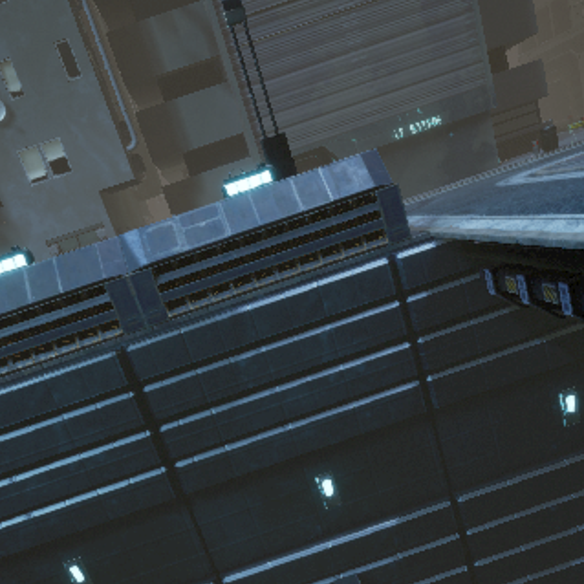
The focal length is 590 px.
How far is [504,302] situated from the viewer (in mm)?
13104

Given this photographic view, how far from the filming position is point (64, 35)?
2303cm

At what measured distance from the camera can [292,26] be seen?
22.6m

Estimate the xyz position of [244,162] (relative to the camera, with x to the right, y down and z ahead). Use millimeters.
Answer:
(-2058, -5234, 25850)

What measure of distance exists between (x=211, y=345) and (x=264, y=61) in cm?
1386

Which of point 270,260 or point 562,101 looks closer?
point 270,260

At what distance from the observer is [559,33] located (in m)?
51.2

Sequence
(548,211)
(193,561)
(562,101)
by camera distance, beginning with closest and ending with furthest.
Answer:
1. (548,211)
2. (193,561)
3. (562,101)

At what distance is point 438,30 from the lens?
76.6 feet

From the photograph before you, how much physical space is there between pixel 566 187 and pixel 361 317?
5100mm

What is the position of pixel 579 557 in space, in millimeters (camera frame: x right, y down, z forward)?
(7315, 6801, 14244)

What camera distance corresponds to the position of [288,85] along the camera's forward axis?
74.9ft

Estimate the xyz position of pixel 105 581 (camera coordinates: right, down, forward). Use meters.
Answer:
(-4.41, 6.83, 12.77)

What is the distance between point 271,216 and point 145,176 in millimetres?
24737

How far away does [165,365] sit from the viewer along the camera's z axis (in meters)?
12.2

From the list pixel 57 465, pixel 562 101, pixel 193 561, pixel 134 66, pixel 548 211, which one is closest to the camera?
pixel 548 211

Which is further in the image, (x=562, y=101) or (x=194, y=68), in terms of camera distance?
(x=562, y=101)

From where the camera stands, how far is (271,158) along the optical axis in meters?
14.8

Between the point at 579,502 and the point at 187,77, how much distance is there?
21354 millimetres

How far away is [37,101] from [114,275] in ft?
45.3

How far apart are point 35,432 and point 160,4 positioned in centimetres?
1940

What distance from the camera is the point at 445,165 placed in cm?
2421
